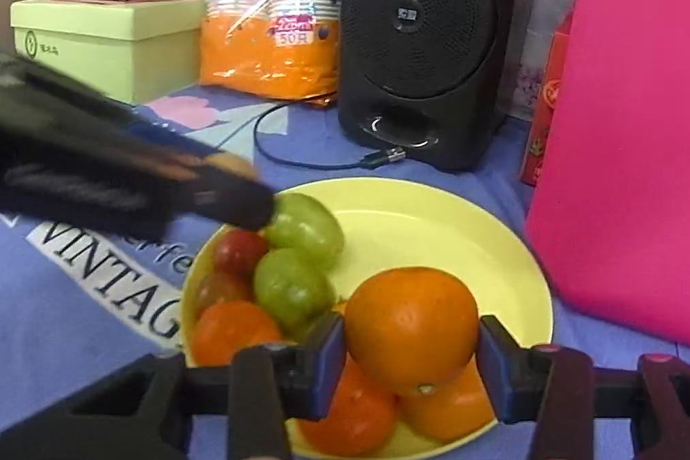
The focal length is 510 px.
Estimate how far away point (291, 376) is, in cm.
9.4
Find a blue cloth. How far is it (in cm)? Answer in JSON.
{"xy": [15, 313], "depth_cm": 21.8}
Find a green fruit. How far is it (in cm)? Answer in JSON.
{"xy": [302, 224], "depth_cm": 26.0}
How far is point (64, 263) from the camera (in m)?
0.256
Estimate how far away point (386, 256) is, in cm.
29.2
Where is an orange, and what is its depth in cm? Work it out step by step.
Pixel: (412, 322)
Endpoints: (411, 267), (411, 395)
Apparent span = 395 - 267 = 128 px
Real span ≈ 3.5 cm
Depth = focal length * real span / apparent span = 510 * 3.5 / 128 = 13.9 cm
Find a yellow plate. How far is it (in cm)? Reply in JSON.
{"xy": [393, 224], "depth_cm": 31.3}
